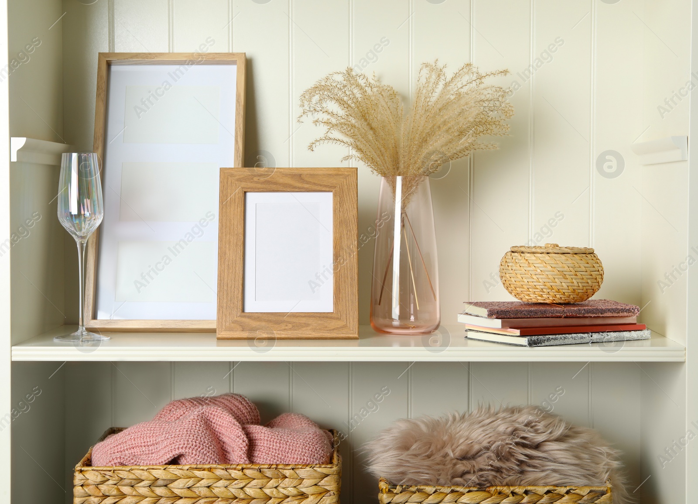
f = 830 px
> Give me the depth of the wicker storage basket near <491, 495>. (in mm) A rough figure will do. Don't use digits.
Nine hundred thirty-three millimetres
> How much distance lies between the champagne flute near <80, 219> and the white book near <559, 337>, point to point, in mm? A rough figure will do. Don't use digits.
Five hundred eighty-eight millimetres
> In this picture, how far from the camera is the champagne flute near <80, 219>, in mm? A rough figure will do. Don't use digits.
Nine hundred eighty-six millimetres
> How far away from the viewer does pixel <566, 72> sit, in mm? A rough figure will do. Don't use digits.
One thousand one hundred nineteen millimetres
> Camera distance of pixel <625, 272>, in mm? A rough figure will do. Don't use digits.
One thousand one hundred eighteen millimetres
> What's the camera depth reading for the pink knitted blanket near <216, 437>, in mm? A rough figure will do. Don't use digits.
Nine hundred seventy-nine millimetres
> How far from the camera would you say the red book near <558, 329> is, in mm? A rough figure will do. Don't use digits.
Nine hundred eighty-nine millimetres
